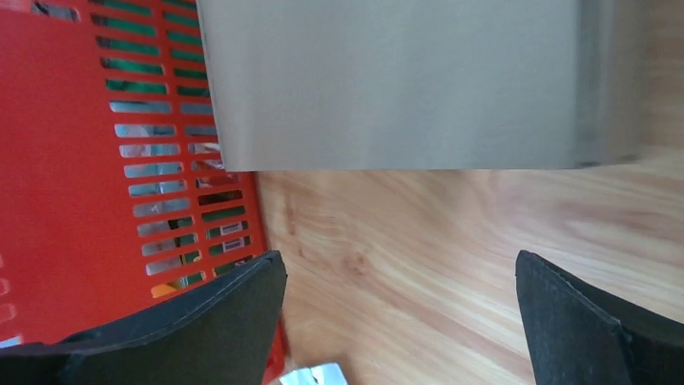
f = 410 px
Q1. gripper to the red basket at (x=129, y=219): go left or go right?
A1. Left

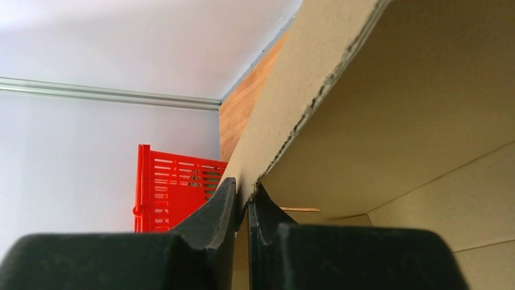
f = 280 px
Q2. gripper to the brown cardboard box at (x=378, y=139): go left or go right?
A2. Right

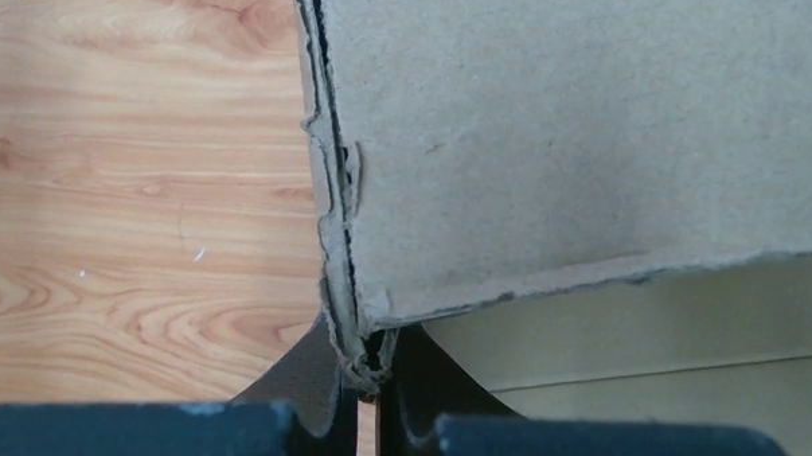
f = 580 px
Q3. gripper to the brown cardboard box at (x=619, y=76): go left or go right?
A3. Right

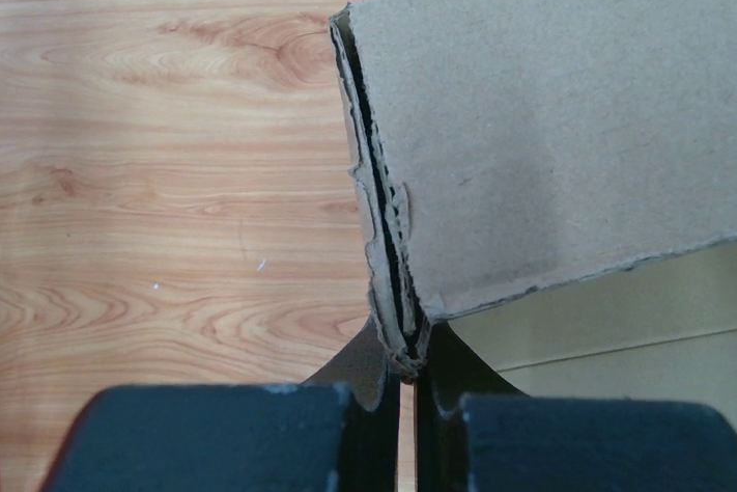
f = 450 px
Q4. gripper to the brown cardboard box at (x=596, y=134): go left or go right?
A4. Right

